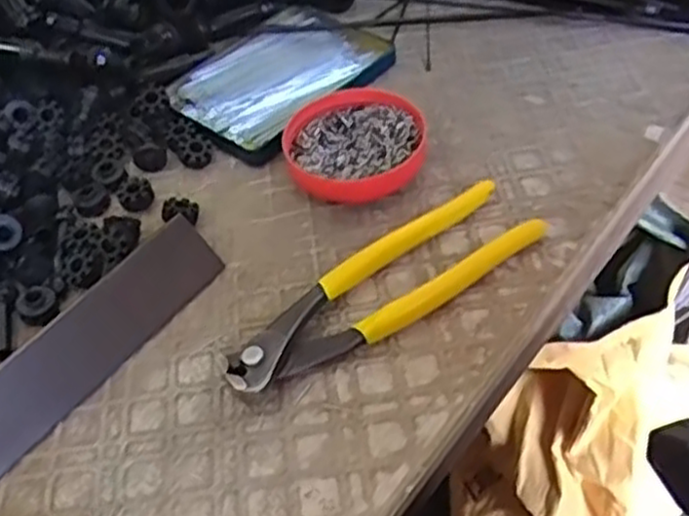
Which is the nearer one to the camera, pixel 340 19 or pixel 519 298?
pixel 519 298

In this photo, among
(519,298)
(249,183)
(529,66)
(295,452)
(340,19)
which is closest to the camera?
(295,452)

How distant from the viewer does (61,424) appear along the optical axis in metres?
0.34

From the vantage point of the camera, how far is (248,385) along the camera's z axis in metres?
0.33

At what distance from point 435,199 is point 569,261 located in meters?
0.08

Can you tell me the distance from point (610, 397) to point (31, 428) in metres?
0.56

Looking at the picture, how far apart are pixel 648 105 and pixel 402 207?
163 millimetres

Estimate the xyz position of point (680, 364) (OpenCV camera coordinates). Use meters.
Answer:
(0.456, 0.145, 1.054)

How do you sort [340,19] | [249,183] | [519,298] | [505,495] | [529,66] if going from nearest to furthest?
[519,298] → [249,183] → [529,66] → [340,19] → [505,495]

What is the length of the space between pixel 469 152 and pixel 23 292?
0.25 meters

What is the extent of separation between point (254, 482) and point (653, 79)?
333 millimetres

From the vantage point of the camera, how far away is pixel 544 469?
2.804ft

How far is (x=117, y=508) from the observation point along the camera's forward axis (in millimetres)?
314

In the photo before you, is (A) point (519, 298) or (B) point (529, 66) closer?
(A) point (519, 298)

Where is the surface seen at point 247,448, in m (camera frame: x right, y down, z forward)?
(-0.041, 0.080, 0.325)

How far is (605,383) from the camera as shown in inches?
28.61

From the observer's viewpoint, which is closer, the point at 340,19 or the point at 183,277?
the point at 183,277

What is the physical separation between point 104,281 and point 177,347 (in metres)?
0.05

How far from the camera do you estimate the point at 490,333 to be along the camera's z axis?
1.148 feet

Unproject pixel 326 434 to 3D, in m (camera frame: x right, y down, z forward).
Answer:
(-0.007, 0.074, 0.325)

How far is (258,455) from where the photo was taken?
323 millimetres

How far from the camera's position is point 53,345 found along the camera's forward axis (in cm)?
35.2

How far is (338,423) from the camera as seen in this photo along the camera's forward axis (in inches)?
12.91
